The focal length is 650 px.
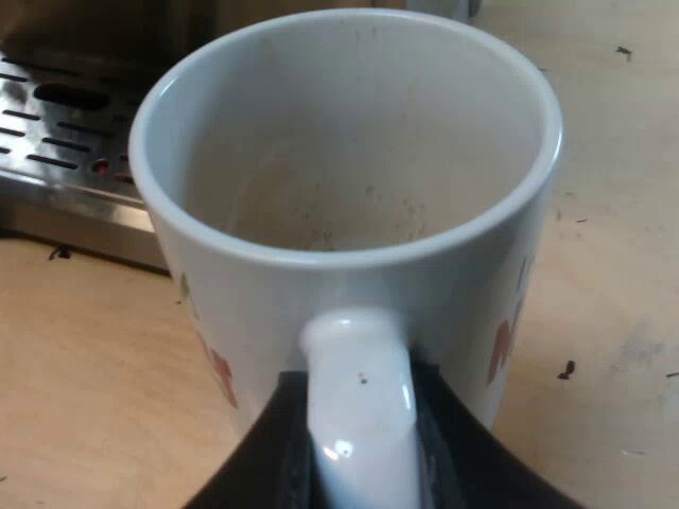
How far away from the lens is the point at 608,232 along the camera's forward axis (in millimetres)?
409

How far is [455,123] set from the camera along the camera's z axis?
15.5cm

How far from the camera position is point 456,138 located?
6.18 inches

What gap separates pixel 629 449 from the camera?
32.3 cm

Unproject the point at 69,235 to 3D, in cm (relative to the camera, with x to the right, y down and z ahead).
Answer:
(-16.7, -1.8, 38.9)

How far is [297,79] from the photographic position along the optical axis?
0.155m

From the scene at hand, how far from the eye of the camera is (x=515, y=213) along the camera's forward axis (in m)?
0.111

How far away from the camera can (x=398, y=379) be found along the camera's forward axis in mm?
96

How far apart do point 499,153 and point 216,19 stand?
0.956 feet

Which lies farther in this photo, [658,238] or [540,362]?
[658,238]

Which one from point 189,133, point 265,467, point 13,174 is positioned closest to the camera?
point 265,467

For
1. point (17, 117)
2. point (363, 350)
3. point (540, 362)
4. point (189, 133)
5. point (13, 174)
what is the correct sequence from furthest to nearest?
point (17, 117) > point (13, 174) > point (540, 362) > point (189, 133) > point (363, 350)

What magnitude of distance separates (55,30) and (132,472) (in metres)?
0.299

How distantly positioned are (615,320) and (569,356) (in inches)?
1.50

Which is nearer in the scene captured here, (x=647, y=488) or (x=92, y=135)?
(x=647, y=488)

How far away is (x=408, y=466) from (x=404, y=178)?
10.1 cm

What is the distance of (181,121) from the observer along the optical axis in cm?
13.9

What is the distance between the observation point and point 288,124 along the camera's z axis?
0.162 m

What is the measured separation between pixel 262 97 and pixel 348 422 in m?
0.091

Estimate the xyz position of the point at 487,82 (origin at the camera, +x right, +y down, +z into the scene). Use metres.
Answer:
(0.030, -0.041, 0.144)

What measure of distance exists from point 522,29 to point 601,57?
0.232 ft

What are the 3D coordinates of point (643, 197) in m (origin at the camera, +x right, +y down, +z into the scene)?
(0.191, -0.045, 0.425)

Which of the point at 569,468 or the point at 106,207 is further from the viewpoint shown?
the point at 106,207
